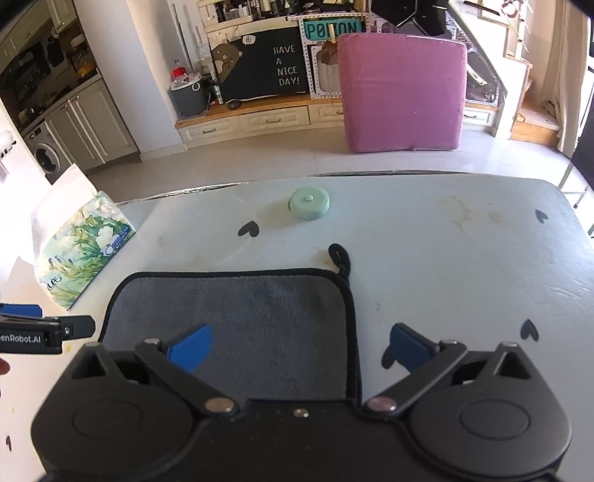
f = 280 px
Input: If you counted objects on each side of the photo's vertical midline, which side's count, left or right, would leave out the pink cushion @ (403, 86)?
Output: left
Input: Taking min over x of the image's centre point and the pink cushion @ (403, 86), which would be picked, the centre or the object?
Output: the centre
